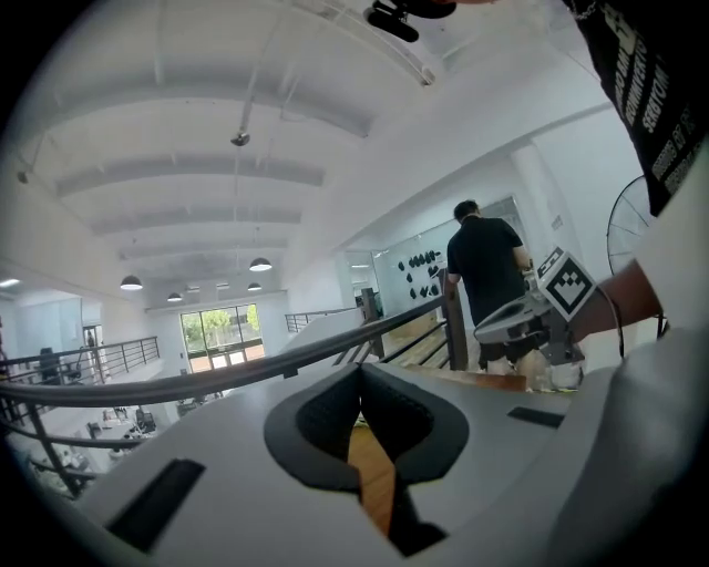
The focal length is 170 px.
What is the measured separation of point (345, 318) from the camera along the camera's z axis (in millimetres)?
2482

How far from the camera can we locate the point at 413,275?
4080 mm

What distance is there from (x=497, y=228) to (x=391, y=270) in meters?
3.582

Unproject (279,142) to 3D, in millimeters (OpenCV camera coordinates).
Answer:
(-1200, -2214, 2042)

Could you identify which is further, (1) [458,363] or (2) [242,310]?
(2) [242,310]

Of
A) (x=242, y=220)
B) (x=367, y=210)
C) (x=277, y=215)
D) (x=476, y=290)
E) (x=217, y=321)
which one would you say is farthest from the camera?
(x=217, y=321)

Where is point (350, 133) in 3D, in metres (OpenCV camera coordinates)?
(-0.080, -2.210, 1.991)

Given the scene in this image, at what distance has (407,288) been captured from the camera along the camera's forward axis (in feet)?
14.035

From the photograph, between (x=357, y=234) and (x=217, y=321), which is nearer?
(x=357, y=234)

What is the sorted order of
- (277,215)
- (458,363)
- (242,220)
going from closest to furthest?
(458,363), (242,220), (277,215)

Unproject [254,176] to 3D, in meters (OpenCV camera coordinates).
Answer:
(-1.816, -1.897, 2.427)

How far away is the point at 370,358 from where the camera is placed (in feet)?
8.355

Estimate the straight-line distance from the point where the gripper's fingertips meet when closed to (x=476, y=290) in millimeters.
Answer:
1383

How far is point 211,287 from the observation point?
4.648 m

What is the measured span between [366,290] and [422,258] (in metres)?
1.979

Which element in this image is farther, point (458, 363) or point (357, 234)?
point (357, 234)

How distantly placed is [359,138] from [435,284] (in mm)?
3259

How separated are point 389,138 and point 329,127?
0.848 meters

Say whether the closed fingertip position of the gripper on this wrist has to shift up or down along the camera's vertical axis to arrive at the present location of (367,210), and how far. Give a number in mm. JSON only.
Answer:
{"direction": "up", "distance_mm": 1136}

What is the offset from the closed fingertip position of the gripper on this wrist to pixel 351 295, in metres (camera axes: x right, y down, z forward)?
(-0.106, 0.231, 3.659)

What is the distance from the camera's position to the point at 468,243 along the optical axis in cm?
114.4

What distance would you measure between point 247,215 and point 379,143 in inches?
133.80

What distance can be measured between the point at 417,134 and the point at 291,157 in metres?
2.124

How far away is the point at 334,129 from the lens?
186.2 centimetres

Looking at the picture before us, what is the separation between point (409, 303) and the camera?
4274mm

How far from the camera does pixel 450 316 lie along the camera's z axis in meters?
1.479

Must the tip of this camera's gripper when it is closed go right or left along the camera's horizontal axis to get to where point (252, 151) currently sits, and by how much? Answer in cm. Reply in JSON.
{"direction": "left", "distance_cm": 168.5}
